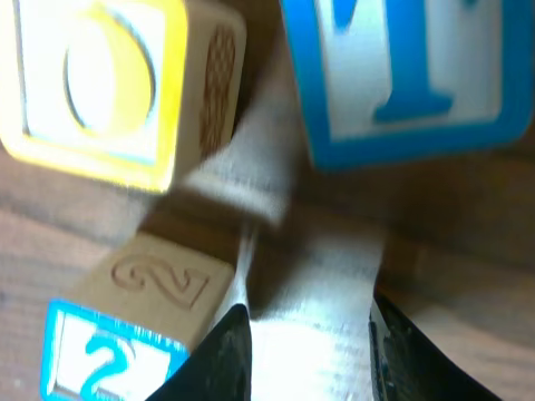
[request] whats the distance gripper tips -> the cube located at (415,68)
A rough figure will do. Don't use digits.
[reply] seven centimetres
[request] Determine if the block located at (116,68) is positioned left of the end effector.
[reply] yes
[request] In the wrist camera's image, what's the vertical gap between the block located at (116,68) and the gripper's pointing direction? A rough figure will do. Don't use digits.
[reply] up: seven centimetres
